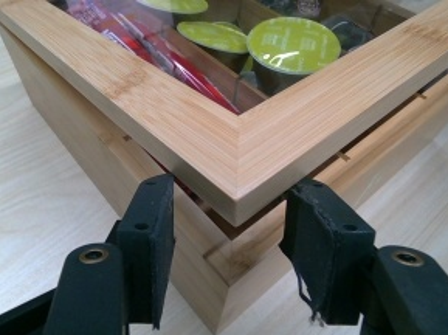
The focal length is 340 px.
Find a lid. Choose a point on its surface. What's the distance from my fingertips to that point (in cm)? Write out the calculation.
Where the fingertips would meet: pixel (231, 208), depth ≈ 11.4 cm
Lid: pixel (293, 44), depth ≈ 19.0 cm
Ahead = object depth − fingertip depth = 19.0 − 11.4 = 7.6 cm
Right of the fingertips ≈ 4.2 cm
Down from the fingertips ≈ -8.8 cm
Distance = √(ahead² + right² + down²) = √(7.6² + 4.2² + (-8.8)²) = 12.4 cm
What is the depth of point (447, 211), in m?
0.224
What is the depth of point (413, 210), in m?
0.223
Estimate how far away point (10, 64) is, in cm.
30.5
